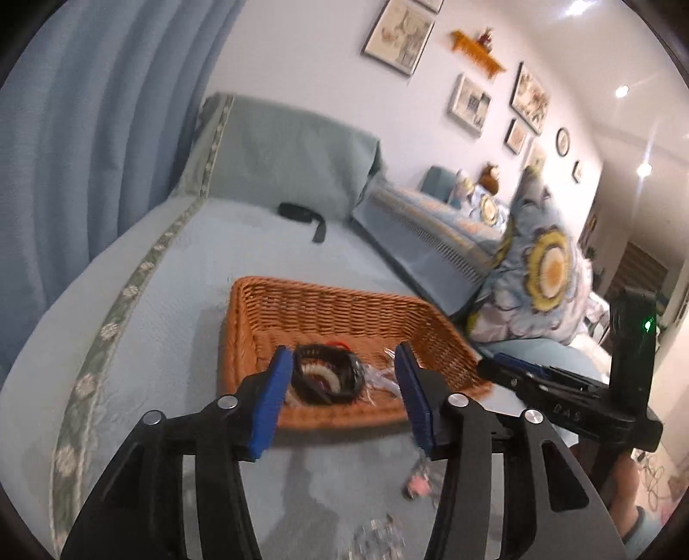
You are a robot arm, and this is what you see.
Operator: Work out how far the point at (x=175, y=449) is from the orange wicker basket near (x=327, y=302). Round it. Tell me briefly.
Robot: 29 centimetres
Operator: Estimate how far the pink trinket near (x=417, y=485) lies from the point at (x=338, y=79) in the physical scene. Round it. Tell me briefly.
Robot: Approximately 141 centimetres.
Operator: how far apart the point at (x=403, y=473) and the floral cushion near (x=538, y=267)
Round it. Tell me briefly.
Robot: I get 44 centimetres.
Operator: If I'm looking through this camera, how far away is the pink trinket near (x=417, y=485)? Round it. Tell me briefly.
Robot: The camera is 18 centimetres from the pink trinket near (x=417, y=485).
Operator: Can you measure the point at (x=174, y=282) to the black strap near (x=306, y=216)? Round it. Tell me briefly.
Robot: Around 67 centimetres.
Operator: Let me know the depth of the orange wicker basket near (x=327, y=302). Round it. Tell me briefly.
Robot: I'd estimate 34 centimetres.
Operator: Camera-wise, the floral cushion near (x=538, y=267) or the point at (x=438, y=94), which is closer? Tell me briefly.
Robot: The floral cushion near (x=538, y=267).
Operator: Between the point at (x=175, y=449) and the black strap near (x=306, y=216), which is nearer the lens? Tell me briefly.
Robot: The point at (x=175, y=449) is in front.
